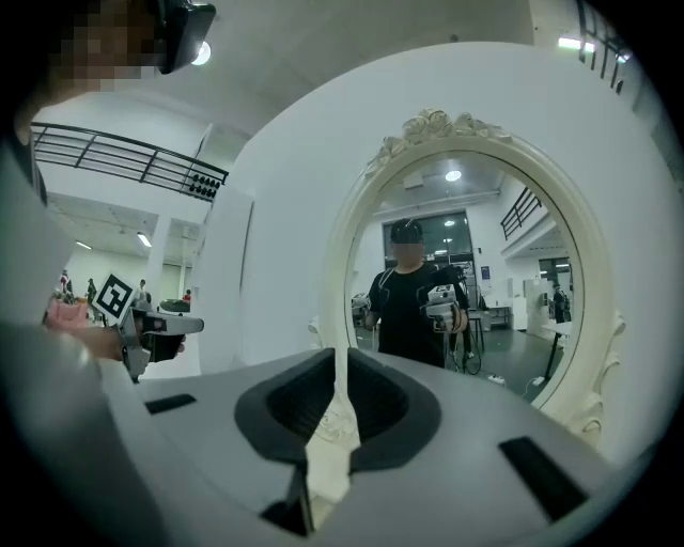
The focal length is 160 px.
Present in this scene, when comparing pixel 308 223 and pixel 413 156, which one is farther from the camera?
pixel 308 223

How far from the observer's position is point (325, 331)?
32.9 cm

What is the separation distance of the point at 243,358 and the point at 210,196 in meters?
3.40

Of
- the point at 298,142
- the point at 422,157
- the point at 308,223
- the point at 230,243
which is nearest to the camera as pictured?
the point at 422,157

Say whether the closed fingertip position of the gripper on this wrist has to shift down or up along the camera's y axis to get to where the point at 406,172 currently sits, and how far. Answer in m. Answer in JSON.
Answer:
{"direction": "up", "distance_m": 0.267}

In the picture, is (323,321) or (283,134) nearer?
(323,321)

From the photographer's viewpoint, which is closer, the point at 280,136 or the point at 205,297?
the point at 205,297

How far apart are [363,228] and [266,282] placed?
53.4 centimetres

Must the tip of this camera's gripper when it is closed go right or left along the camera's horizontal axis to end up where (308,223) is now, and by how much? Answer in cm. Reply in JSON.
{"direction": "left", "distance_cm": 10.4}

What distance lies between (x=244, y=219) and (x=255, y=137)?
166.5 cm

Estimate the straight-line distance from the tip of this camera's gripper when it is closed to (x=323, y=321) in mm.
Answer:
239

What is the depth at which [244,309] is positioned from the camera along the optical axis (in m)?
0.84

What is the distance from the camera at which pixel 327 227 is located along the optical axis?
1.536 feet

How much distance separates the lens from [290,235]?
23.80 inches

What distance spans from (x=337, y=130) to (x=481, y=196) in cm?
57.4

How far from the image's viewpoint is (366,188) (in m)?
0.33

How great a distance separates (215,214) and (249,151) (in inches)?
58.35

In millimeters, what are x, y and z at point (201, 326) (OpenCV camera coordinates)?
(-253, 101, 231)

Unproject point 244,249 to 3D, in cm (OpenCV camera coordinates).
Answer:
(-62.1, -13.8, 94.5)

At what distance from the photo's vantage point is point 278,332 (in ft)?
1.92

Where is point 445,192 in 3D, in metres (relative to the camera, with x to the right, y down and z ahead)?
(0.213, -0.160, 0.277)

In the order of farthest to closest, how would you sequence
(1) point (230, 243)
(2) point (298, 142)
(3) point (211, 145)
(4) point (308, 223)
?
(3) point (211, 145) → (1) point (230, 243) → (2) point (298, 142) → (4) point (308, 223)

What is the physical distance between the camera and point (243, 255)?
3.072 ft

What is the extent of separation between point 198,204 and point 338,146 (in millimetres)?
3020

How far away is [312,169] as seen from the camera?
1.885ft

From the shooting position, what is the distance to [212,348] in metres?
0.72

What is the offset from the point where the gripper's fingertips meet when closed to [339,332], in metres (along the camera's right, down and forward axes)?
(0.004, 0.075, 0.214)
